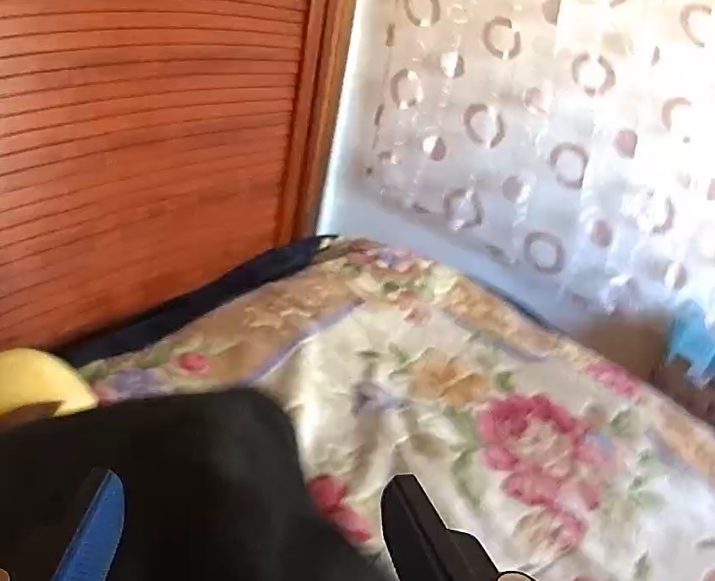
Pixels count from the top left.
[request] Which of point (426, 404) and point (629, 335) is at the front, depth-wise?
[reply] point (426, 404)
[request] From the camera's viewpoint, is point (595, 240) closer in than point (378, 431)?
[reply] no
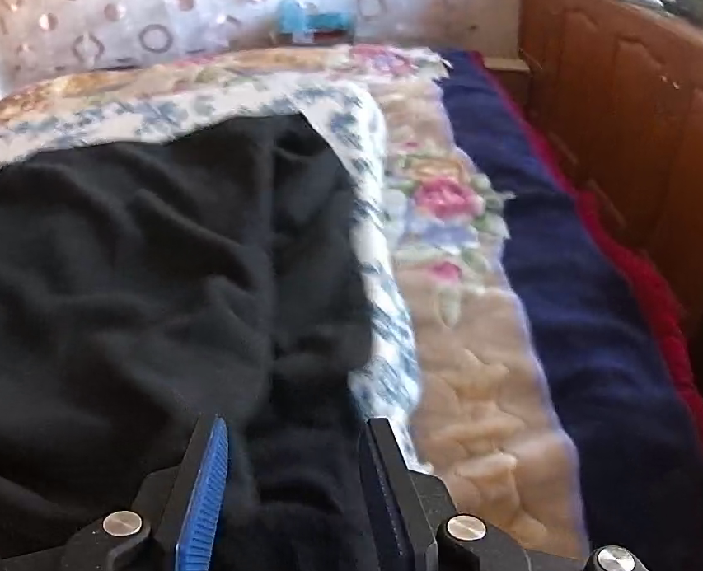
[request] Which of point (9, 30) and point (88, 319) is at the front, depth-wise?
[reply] point (88, 319)
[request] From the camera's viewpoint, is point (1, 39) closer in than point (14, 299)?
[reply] no
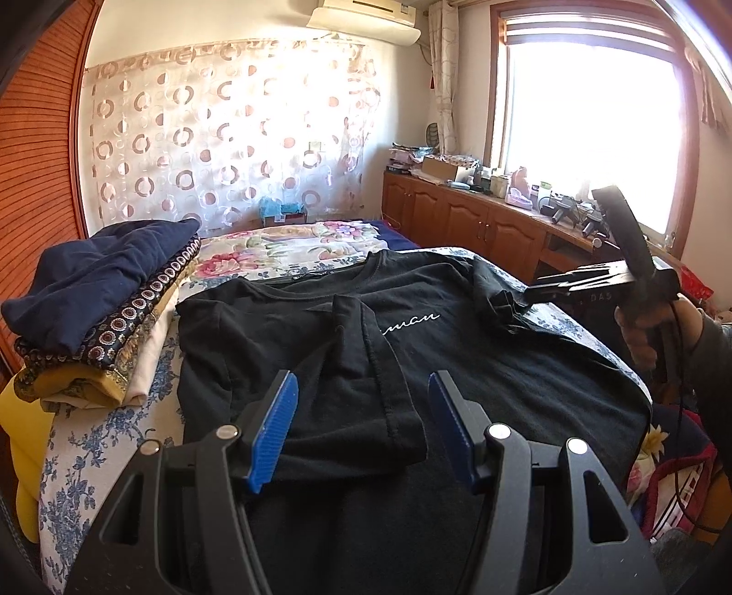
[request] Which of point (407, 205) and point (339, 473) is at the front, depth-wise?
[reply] point (339, 473)
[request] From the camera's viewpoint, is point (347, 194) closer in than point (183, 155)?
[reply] no
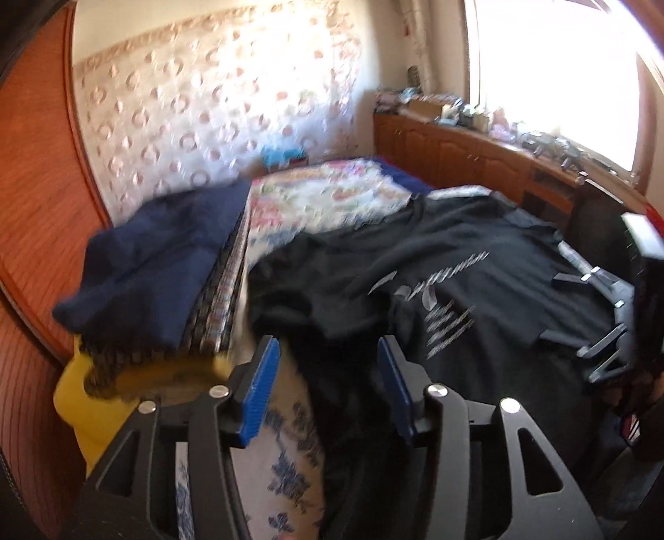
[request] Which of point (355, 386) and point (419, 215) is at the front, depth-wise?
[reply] point (355, 386)
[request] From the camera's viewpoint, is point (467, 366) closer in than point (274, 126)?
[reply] yes
